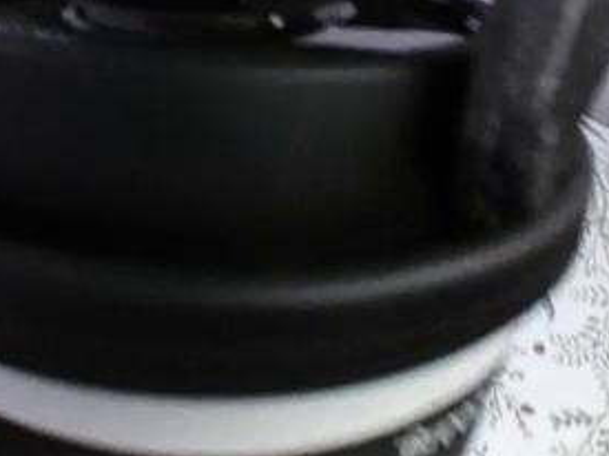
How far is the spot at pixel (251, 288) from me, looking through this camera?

5.2 cm

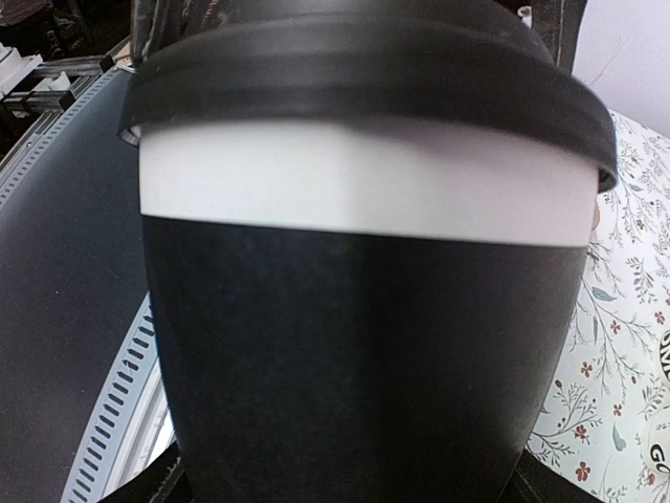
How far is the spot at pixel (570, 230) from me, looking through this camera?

4.6 cm

